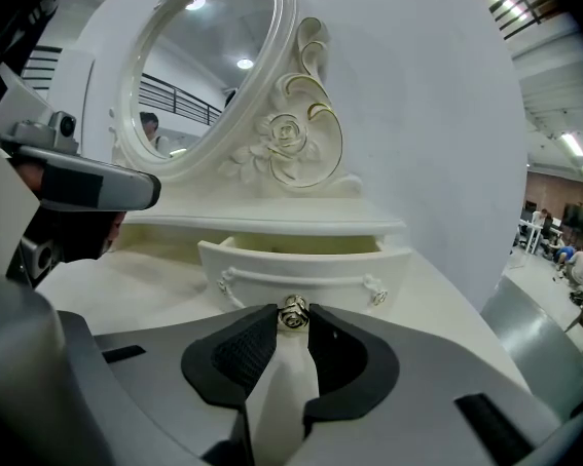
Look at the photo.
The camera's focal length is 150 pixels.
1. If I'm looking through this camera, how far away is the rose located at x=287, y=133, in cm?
About 19.3 centimetres from the camera.
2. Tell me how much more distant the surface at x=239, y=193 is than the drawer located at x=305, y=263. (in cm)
Approximately 15.0 centimetres.
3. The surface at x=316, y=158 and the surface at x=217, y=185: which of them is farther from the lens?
the surface at x=217, y=185
